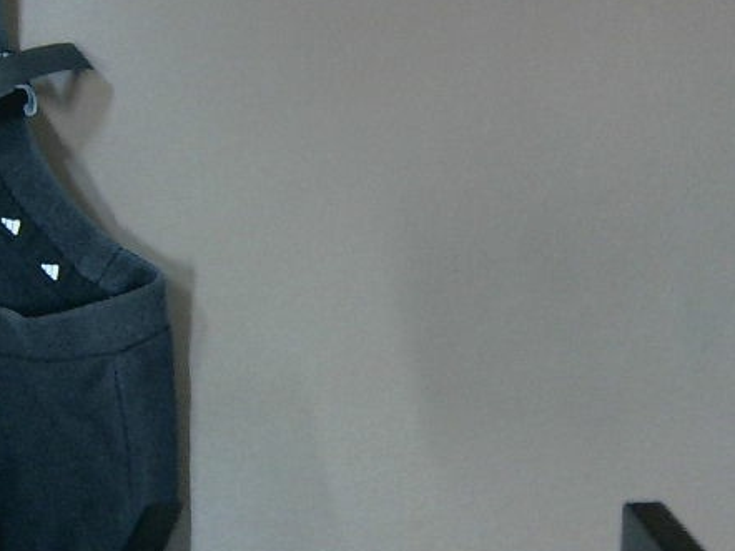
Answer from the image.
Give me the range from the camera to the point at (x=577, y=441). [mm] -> Maybe 230 mm.
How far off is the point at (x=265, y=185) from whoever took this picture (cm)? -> Depth: 25.8 cm.
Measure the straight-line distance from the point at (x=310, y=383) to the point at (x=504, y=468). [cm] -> Best guess: 6.3 cm.
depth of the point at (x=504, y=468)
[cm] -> Somewhere near 22.9 cm.
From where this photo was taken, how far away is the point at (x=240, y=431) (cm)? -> I'd say 23.6 cm.
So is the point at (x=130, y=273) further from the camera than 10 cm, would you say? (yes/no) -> yes
